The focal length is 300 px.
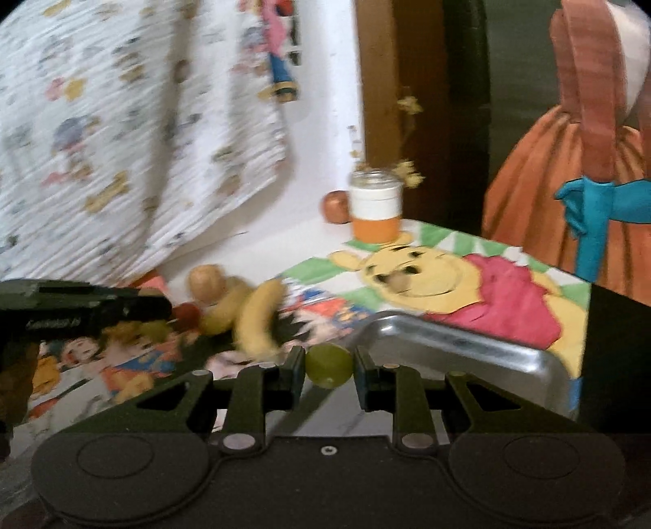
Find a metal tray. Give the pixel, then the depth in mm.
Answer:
(468, 342), 250 mm

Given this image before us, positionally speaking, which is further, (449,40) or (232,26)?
(449,40)

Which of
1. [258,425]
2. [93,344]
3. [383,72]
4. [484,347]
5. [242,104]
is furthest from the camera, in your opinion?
[383,72]

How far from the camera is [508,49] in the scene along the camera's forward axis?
397mm

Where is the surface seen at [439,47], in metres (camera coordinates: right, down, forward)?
(0.231, -0.485, 0.465)

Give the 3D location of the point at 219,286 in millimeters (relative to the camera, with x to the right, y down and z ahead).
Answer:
(-130, 8, 348)

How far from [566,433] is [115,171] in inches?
16.94

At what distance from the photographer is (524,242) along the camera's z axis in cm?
57.9

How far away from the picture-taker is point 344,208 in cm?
53.8

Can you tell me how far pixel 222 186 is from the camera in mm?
403

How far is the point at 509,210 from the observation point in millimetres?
577

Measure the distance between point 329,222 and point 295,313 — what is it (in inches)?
10.69

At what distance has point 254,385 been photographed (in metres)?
0.082

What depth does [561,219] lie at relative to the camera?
0.488 meters

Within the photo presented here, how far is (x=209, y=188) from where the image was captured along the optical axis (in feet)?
1.283

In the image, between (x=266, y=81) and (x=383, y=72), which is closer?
(x=266, y=81)

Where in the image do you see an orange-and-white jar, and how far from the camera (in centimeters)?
(375, 208), 43.8 centimeters

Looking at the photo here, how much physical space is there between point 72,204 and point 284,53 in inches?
15.82

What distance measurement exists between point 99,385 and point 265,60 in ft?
1.581
